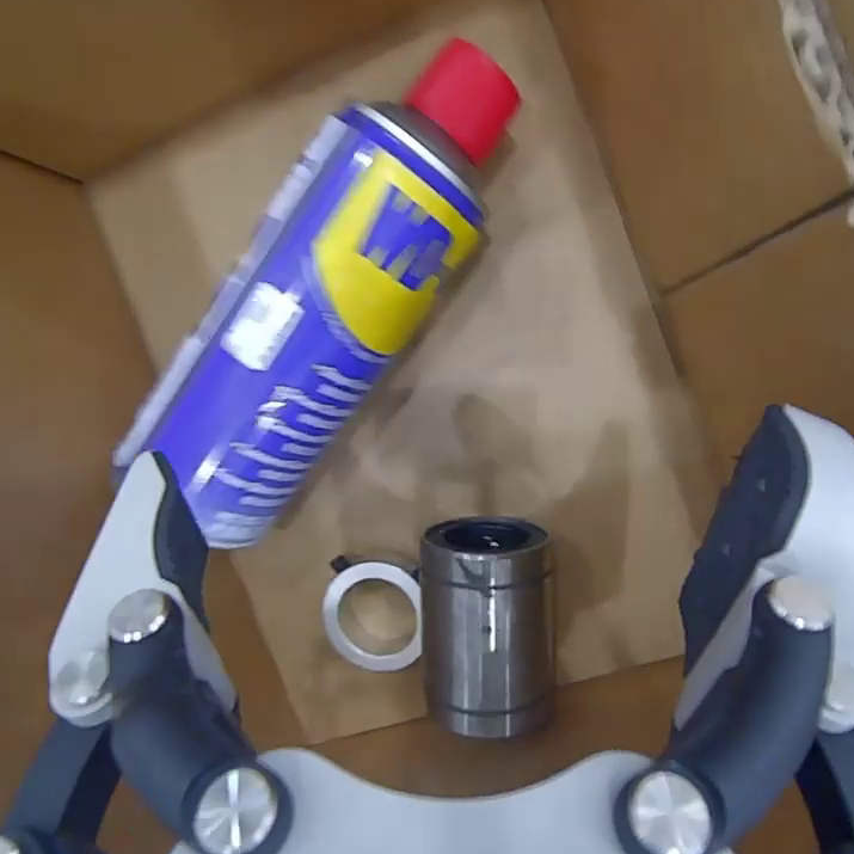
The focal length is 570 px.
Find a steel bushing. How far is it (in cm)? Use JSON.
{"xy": [485, 627], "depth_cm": 19.8}
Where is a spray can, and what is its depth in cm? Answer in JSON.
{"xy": [332, 293], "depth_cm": 18.2}
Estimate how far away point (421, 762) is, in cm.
23.0
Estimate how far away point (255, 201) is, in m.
0.248
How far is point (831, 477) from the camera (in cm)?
8.1
